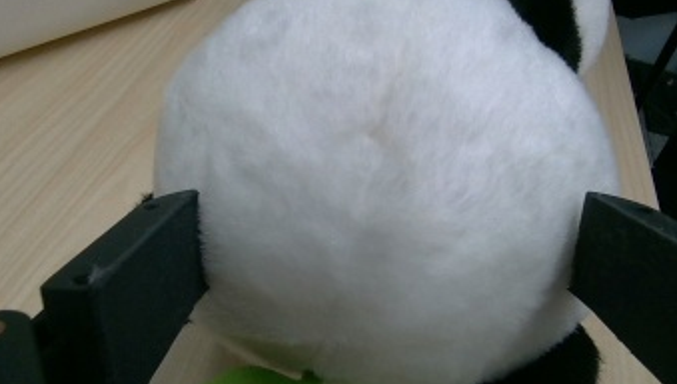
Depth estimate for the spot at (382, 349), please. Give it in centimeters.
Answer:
The camera is 8.4 centimeters from the spot at (382, 349).
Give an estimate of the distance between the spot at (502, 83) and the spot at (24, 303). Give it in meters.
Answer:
My estimate is 0.185 meters.
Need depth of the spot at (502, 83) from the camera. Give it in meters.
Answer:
It's roughly 0.080 meters from the lens.
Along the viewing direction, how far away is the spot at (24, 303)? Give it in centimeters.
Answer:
16.7 centimeters from the camera.
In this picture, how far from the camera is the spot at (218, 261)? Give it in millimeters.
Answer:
It's 86 millimeters away.
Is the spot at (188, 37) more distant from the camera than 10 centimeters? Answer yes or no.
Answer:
yes
